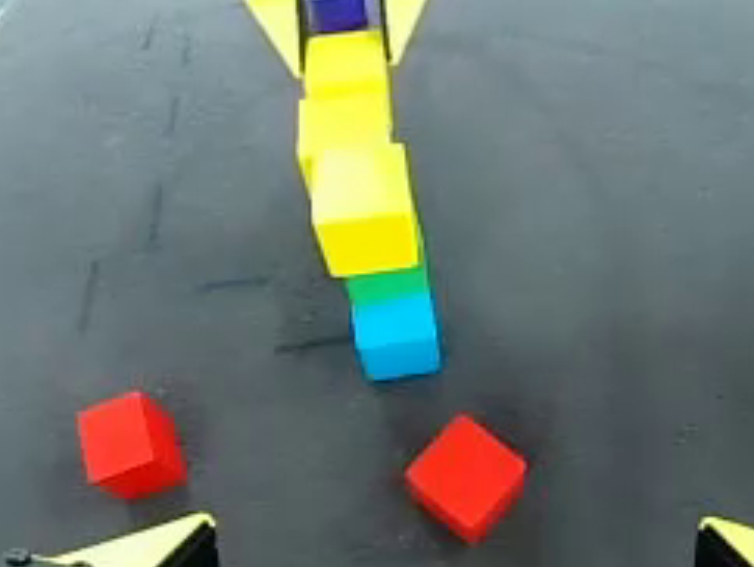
(1) Can you measure the blue cube at x=394, y=328 to the red cube at x=468, y=478? Answer in a sentence.
Solution: They're about 6.2cm apart.
(2) Which is further into the scene, the red cube at x=468, y=478 or the purple cube at x=338, y=1? Tell me briefly.
Solution: The purple cube, I'd say.
(3) The yellow cube at x=366, y=213 or the blue cube at x=394, y=328: which one is farther away from the camera? Answer in a sentence.
Solution: I'd go with the blue cube.
